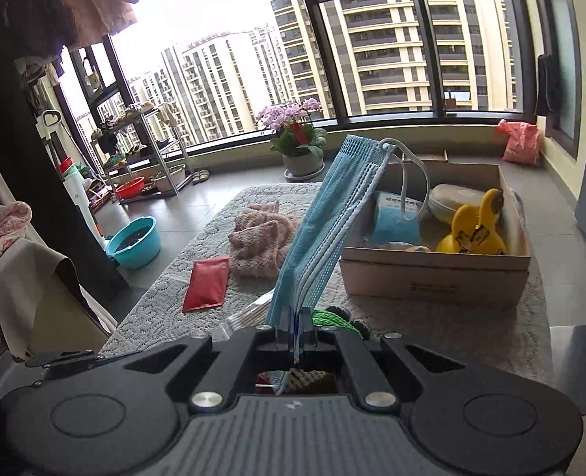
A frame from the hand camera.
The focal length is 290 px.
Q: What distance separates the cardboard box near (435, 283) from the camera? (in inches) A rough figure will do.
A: 10 inches.
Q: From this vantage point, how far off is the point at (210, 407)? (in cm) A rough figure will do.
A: The depth is 5 centimetres.
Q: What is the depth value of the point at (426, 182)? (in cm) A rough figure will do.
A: The camera is 37 centimetres from the point at (426, 182).
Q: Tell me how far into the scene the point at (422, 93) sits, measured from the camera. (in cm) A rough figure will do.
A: Approximately 162 centimetres.
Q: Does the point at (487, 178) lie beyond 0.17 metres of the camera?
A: Yes
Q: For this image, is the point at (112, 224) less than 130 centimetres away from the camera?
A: No
